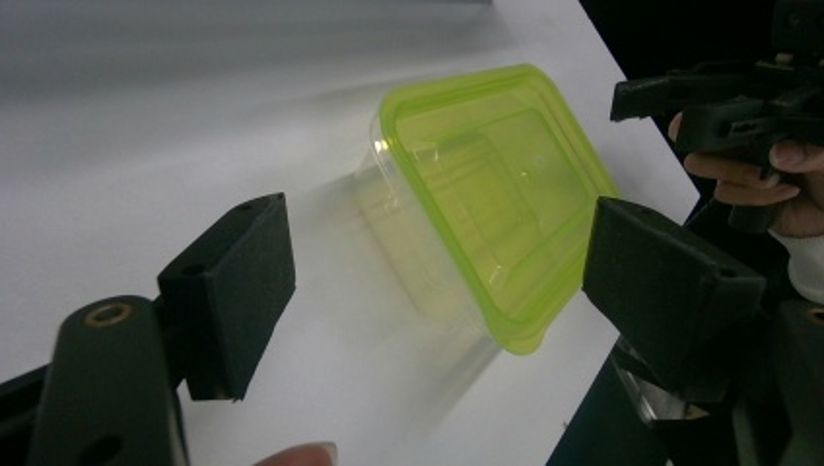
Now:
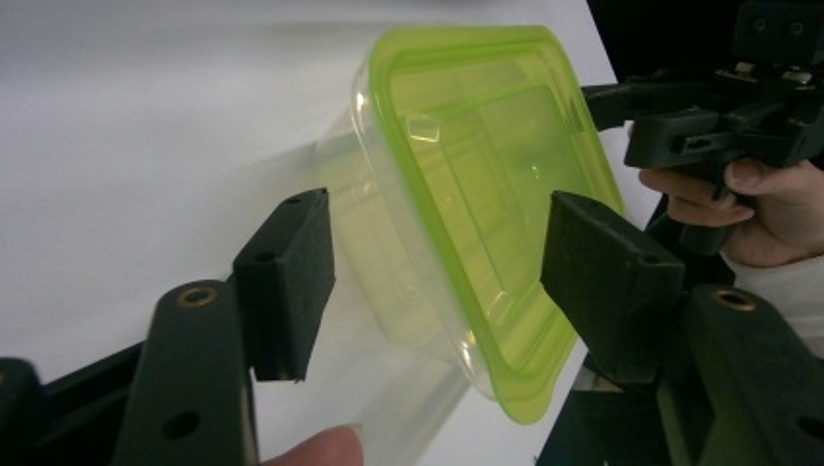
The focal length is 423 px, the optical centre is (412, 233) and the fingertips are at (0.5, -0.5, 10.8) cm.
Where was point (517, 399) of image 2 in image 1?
[515, 339]
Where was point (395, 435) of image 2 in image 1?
[430, 388]
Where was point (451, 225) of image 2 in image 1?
[463, 231]
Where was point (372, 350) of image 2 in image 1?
[407, 322]
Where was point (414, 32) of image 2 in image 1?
[413, 89]
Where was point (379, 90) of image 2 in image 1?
[388, 131]
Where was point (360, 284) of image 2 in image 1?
[395, 272]
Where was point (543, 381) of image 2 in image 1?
[537, 328]
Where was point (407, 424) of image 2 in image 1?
[440, 380]
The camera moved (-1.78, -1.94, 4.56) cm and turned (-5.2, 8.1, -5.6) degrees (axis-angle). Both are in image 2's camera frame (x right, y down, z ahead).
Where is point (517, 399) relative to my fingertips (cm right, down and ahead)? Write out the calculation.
Same point in image 1: (515, 339)
Lens distortion: small
Corrected for the turn = (515, 339) rotated by (5.2, -8.1, 5.6) degrees = (444, 303)
Shift in y = 303 − 399 = -96 px
Pixels from centre = 303 − 233 = 70 px
Depth = (focal length × move down − pixels from centre × move ahead) ÷ shift = (423 × (-1.94) − 70 × 4.56) ÷ (-96) = (-820.62 − 319.2) ÷ (-96) = -1139.82 ÷ (-96) = 11.9 cm
Right of the camera = (x − centre x) × depth ÷ focal length = (517 − 412) × 11.9 ÷ 423 = 3.0 cm
Down from the camera = (y − centre y) × depth ÷ focal length = (399 − 233) × 11.9 ÷ 423 = 4.7 cm
From the fingertips = (right, down, depth) − fingertips = (3.0, 4.7, 11.9) − (0.5, -0.5, 10.8) = (2.5, 5.2, 1.1) cm
Would closing now pinch that exact spot? no
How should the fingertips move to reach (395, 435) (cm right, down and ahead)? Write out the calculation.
Same point in image 1: (430, 388)
Lens distortion: small
Corrected for the turn = (430, 388) rotated by (5.2, -8.1, 5.6) degrees = (357, 345)
Shift in y = 345 − 435 = -90 px
Pixels from centre = 345 − 233 = 112 px
Depth = (focal length × move down − pixels from centre × move ahead) ÷ shift = (423 × (-1.94) − 112 × 4.56) ÷ (-90) = (-820.62 − 510.72) ÷ (-90) = -1331.34 ÷ (-90) = 14.8 cm
Right of the camera = (x − centre x) × depth ÷ focal length = (395 − 412) × 14.8 ÷ 423 = -0.6 cm
Down from the camera = (y − centre y) × depth ÷ focal length = (435 − 233) × 14.8 ÷ 423 = 7.1 cm
From the fingertips = (right, down, depth) − fingertips = (-0.6, 7.1, 14.8) − (0.5, -0.5, 10.8) = (-1.1, 7.6, 4.0) cm
Would closing now pinch that exact spot? no
